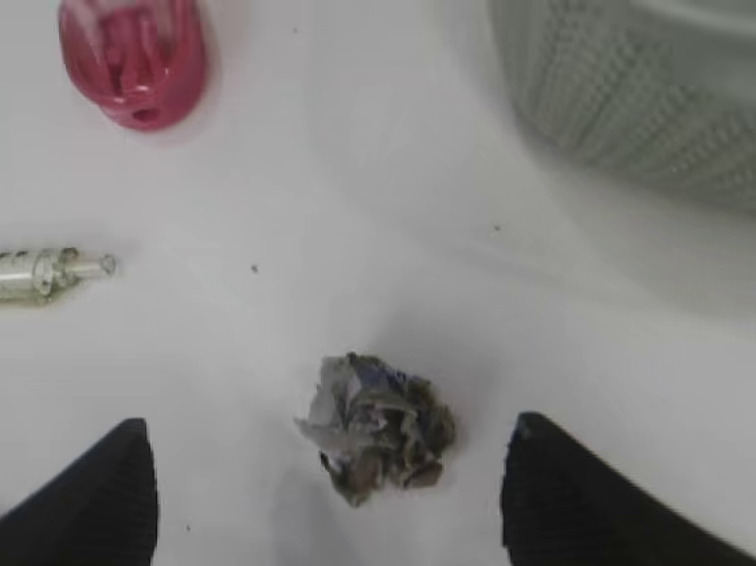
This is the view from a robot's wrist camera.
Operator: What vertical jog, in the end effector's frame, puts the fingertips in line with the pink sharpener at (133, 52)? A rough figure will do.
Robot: Up 6 centimeters
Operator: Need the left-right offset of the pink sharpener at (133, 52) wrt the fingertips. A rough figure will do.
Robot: Left 5 centimeters
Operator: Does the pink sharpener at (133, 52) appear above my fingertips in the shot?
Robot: Yes
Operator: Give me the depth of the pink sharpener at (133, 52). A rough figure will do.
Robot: 18 centimeters
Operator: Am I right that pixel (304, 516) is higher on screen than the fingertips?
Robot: No
